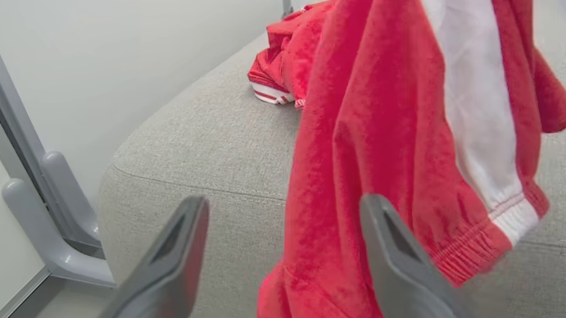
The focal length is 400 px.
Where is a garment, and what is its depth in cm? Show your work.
Pixel: (439, 97)
Opposite edges: (302, 120), (534, 174)
Span in pixels = √((534 − 302)² + (174 − 120)²) = 238 px
Actual span ≈ 10.4 cm
Distance from the camera = focal length × actual span ÷ span in pixels = 400 × 10.4 ÷ 238 = 17.5 cm
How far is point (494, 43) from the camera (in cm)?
15.0
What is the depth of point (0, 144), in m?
0.565
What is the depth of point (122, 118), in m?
0.788
